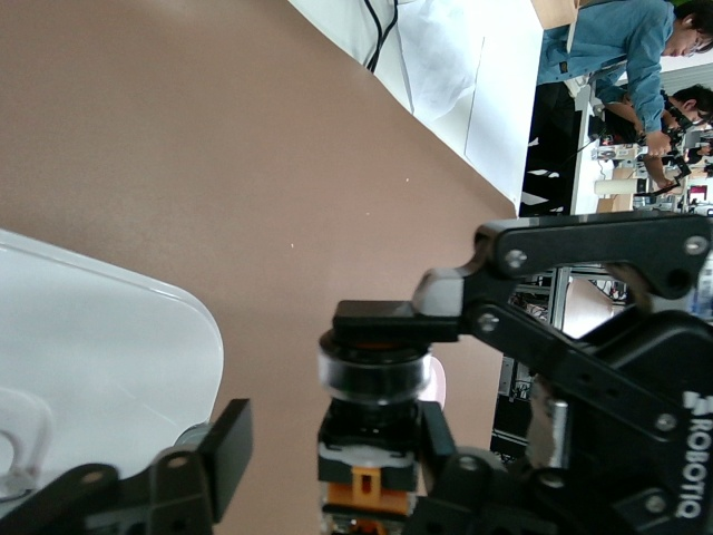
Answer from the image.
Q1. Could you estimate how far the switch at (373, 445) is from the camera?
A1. About 0.130 m.

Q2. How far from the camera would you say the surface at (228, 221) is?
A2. About 0.477 m.

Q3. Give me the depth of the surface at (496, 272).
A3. About 0.154 m.

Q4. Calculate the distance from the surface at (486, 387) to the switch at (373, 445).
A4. About 1.041 m.

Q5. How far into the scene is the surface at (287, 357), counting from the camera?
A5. About 0.560 m.

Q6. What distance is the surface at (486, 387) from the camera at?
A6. About 1.093 m.

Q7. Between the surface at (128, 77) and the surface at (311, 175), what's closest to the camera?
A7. The surface at (128, 77).

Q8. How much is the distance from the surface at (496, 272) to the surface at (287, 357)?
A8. About 0.444 m.

